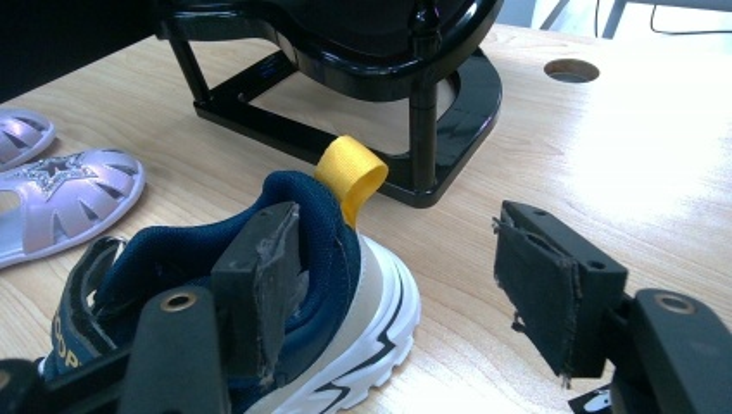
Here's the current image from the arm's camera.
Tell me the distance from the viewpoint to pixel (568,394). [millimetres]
173 millimetres.
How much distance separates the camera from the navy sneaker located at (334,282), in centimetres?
13.1 centimetres.
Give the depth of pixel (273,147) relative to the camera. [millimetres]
325 millimetres.
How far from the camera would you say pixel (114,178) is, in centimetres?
27.5 centimetres.
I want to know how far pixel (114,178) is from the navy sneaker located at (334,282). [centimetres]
23.1 centimetres.
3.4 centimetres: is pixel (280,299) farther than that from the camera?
Yes.
